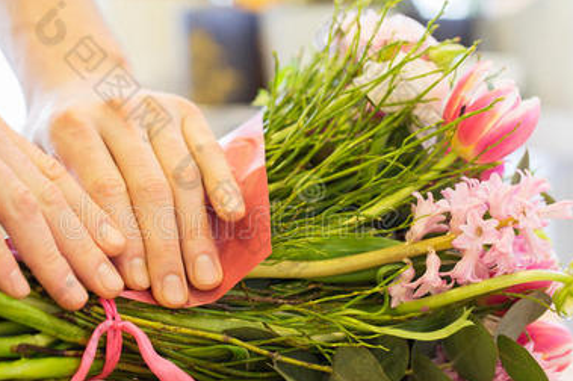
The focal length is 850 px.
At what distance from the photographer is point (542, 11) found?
112 inches

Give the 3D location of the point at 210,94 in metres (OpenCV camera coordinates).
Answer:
(-0.24, -0.31, 2.74)

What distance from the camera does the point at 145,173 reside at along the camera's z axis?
1.87 feet

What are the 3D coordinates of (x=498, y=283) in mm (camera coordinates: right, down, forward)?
(134, 59, 547)

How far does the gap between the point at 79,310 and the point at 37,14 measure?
0.31 metres

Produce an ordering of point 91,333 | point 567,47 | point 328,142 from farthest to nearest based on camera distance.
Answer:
point 567,47
point 328,142
point 91,333

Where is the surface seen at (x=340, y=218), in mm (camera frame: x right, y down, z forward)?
(37, 19, 583)

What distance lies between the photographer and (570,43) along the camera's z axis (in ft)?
9.02

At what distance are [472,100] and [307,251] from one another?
15 cm

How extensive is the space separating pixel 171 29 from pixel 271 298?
241 centimetres

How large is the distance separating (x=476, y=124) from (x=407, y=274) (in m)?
0.12

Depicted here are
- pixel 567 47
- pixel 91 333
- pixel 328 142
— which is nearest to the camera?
pixel 91 333

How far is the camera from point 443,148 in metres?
0.61

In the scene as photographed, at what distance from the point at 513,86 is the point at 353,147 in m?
0.12

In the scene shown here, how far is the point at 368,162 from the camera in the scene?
1.94 feet

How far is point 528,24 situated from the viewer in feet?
9.52

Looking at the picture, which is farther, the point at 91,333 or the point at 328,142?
the point at 328,142

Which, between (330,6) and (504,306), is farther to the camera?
(330,6)

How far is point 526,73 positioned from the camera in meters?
2.91

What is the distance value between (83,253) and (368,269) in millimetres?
188

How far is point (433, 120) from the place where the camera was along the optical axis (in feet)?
2.04

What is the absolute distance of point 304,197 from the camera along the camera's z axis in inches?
23.5

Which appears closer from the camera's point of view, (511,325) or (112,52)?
(511,325)
